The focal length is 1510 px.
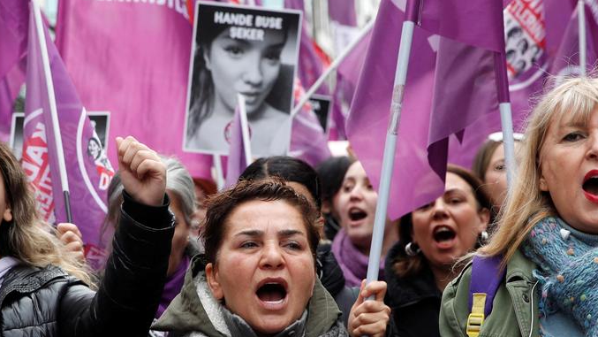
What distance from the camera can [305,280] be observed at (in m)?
3.55

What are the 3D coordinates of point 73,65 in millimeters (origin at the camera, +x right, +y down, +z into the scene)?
(-1175, -535, 7815)

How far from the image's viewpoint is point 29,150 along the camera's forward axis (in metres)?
6.40

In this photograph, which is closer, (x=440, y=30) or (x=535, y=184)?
(x=535, y=184)

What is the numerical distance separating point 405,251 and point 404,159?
523mm

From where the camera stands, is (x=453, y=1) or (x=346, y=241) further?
(x=346, y=241)

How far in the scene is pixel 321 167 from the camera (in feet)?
24.1

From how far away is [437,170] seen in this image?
512 centimetres

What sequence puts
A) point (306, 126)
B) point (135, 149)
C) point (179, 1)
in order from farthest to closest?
1. point (306, 126)
2. point (179, 1)
3. point (135, 149)

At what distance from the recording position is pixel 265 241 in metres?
3.57

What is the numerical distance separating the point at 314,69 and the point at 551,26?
5121 millimetres

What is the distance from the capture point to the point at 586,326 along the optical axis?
3560mm

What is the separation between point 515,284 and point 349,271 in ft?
8.94

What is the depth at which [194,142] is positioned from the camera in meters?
7.76

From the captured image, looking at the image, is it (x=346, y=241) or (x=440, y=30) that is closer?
(x=440, y=30)

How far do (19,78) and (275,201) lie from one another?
356 centimetres

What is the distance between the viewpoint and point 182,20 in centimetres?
817

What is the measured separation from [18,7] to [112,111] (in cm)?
127

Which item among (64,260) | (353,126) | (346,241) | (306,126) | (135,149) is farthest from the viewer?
(306,126)

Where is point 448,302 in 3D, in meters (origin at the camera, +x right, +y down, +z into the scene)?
(0.37, 0.33, 3.73)

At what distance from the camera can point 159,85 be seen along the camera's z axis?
26.5ft

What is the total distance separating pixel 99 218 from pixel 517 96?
3.66 m

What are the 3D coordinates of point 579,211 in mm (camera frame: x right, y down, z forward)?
(674, 104, 3644)
